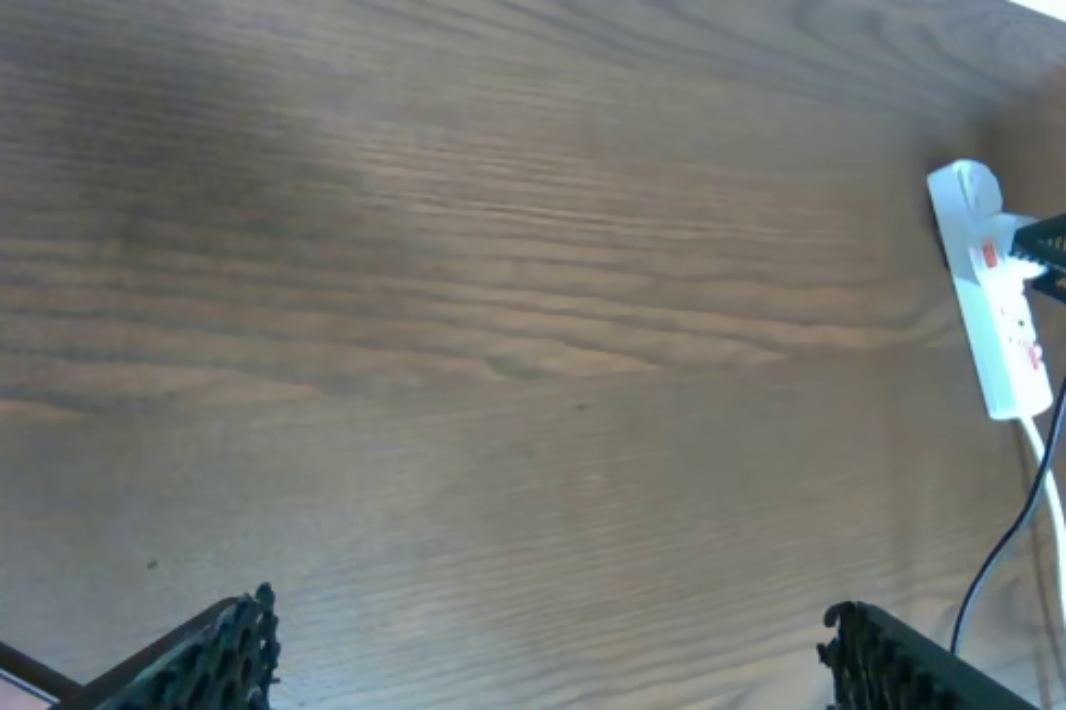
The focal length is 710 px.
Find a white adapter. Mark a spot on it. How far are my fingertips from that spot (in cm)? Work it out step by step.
Where the fingertips would meet: at (563, 641), depth ≈ 9.5 cm
White adapter: at (982, 226), depth ≈ 53.7 cm
Forward = object depth − fingertip depth = 53.7 − 9.5 = 44.2 cm
Right of the fingertips ≈ 31.7 cm
Down from the fingertips ≈ -16.0 cm
Total distance = √(forward² + right² + down²) = √(44.2² + 31.7² + (-16.0)²) = 56.7 cm
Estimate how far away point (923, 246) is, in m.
0.553
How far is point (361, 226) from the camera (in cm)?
32.6
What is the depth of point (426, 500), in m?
0.315
